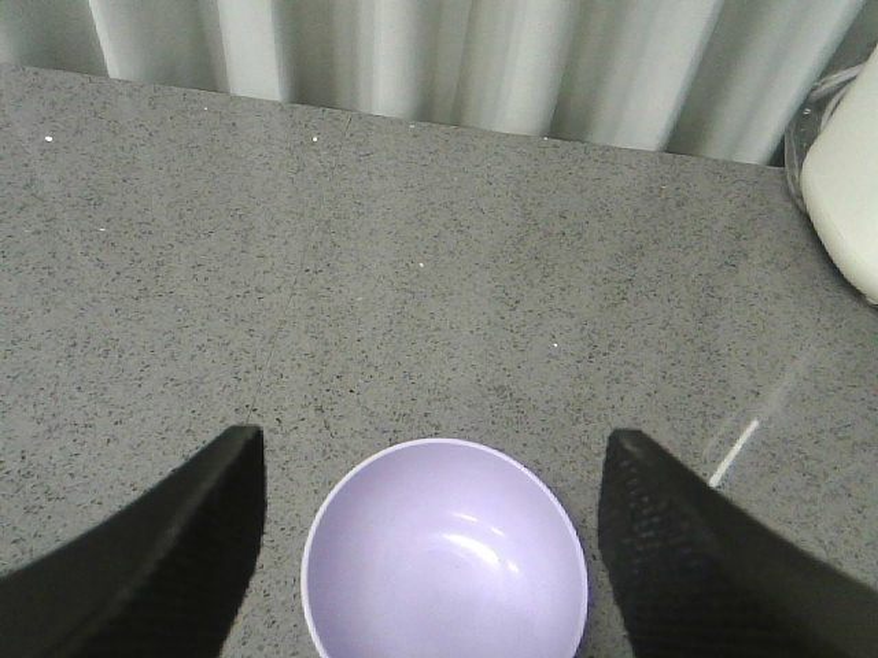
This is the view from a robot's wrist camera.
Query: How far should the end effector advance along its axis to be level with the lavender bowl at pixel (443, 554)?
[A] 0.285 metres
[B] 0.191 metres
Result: B
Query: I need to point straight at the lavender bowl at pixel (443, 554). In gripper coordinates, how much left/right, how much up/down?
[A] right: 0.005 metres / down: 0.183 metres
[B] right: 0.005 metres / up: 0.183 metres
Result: A
